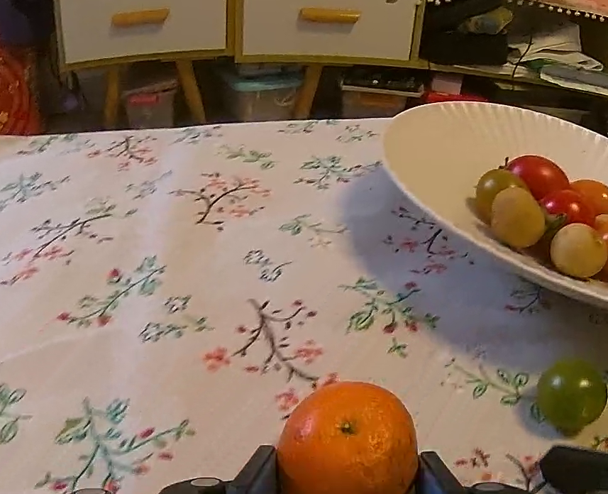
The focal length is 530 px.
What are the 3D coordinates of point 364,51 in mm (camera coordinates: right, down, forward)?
(123, -432, 1101)

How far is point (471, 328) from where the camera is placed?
0.711ft

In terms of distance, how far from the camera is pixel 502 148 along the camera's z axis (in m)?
0.319

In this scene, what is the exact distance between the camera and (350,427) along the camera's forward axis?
131 millimetres

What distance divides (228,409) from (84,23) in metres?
1.090

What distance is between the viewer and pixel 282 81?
116.5 centimetres

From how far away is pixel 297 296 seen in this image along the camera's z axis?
0.229 m

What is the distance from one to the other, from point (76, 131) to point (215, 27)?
448mm

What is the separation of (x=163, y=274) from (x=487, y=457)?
0.160 m

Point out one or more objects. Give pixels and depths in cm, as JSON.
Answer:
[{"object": "orange", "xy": [347, 451], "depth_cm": 12.6}, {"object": "plate", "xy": [434, 153], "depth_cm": 29.1}, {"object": "tablecloth", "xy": [79, 281], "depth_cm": 23.4}, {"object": "tomato", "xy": [572, 394], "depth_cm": 16.5}]

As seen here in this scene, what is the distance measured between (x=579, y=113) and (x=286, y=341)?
51.00 inches

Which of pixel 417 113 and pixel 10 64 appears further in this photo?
pixel 10 64

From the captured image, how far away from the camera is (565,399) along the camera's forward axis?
0.166 metres

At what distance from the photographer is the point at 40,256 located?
0.249 meters

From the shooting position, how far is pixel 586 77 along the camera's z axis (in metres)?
1.094

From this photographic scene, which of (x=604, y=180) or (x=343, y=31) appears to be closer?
(x=604, y=180)

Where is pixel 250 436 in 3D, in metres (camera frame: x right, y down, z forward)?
(-0.019, 0.064, 0.171)

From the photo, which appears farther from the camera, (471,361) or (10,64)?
(10,64)
